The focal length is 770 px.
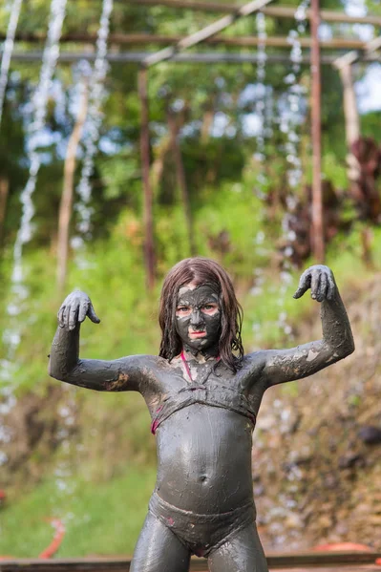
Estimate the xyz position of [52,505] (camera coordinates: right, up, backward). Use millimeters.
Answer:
(-1235, -1960, -6898)

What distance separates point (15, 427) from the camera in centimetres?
816

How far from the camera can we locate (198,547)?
239 centimetres

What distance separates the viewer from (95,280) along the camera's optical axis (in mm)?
11188

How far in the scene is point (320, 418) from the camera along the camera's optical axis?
6335 millimetres

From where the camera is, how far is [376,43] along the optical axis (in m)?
8.04

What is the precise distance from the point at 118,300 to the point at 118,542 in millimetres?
4842

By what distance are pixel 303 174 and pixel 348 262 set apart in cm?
266

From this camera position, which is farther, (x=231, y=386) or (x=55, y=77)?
(x=55, y=77)

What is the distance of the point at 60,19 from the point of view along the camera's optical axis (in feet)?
36.5

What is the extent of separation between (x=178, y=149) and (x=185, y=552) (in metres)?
8.74

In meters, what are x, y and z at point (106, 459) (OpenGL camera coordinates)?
(-0.81, -1.67, -7.43)

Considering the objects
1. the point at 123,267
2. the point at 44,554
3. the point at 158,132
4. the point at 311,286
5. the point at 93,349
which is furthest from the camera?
the point at 158,132

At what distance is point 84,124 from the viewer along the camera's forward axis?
43.1 ft

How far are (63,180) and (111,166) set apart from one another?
1334 millimetres

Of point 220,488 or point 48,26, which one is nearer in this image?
point 220,488

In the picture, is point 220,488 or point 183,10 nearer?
point 220,488

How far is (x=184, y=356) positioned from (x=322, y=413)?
4047 millimetres

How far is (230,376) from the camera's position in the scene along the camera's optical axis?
2513 millimetres

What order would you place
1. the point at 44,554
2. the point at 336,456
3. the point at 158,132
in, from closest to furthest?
the point at 44,554 → the point at 336,456 → the point at 158,132

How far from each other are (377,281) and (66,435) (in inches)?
138

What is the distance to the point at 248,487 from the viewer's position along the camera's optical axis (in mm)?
2421

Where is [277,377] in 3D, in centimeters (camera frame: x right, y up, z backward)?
(29, -30, -256)
